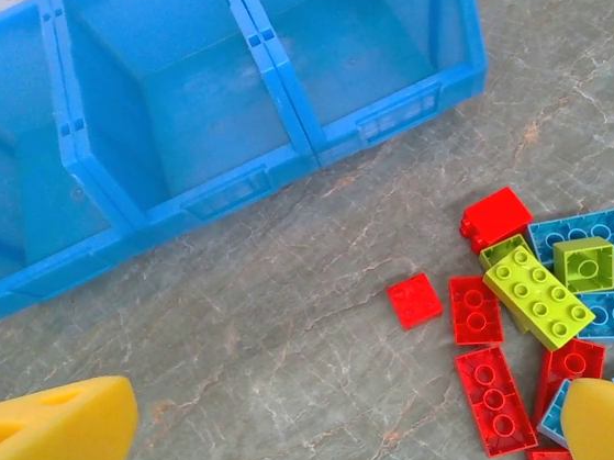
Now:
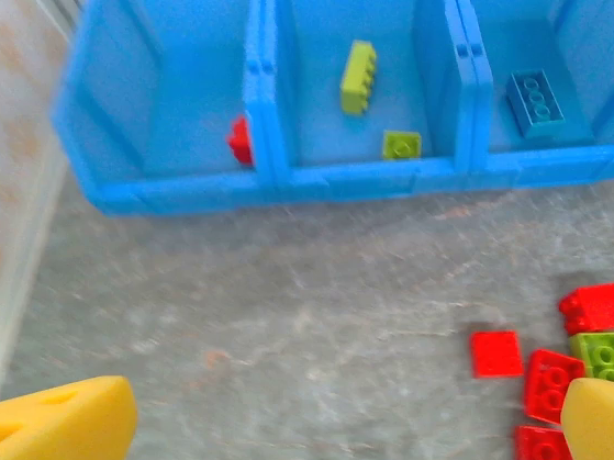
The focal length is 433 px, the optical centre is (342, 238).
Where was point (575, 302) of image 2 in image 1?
[467, 223]
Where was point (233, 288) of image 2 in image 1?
[157, 337]
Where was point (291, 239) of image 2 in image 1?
[197, 269]
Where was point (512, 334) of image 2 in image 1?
[423, 276]
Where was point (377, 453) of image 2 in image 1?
[337, 437]
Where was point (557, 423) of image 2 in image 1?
[486, 342]
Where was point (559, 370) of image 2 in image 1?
[474, 292]
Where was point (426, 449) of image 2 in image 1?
[381, 415]
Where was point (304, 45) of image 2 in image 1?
[153, 81]
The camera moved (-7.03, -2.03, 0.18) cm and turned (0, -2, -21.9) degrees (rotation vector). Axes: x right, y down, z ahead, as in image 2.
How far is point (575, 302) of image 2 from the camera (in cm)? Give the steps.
Match in image 1: (467, 223)
Lens distortion: small
With the camera's turn undone = (467, 223) rotated by (0, 2, 21.9) degrees = (480, 274)
Parallax in x = 480 - 575 = -95 px
Pixels from centre = 480 - 342 = 138 px
Depth = (focal length * move right - pixels from centre * move ahead) / parallax = (433 * (-7.03) - 138 * 0.18) / (-95) = (-3043.99 - 24.84) / (-95) = -3068.83 / (-95) = 32.3 cm
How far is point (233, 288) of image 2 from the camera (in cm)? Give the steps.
Match in image 1: (157, 337)
Lens distortion: small
With the camera's turn undone = (157, 337) rotated by (0, 2, 21.9) degrees = (151, 263)
Parallax in x = 151 - 233 = -82 px
Pixels from centre = 151 - 342 = -191 px
Depth = (focal length * move right - pixels from centre * move ahead) / parallax = (433 * (-7.03) - (-191) * 0.18) / (-82) = (-3043.99 - (-34.38)) / (-82) = -3009.61 / (-82) = 36.7 cm
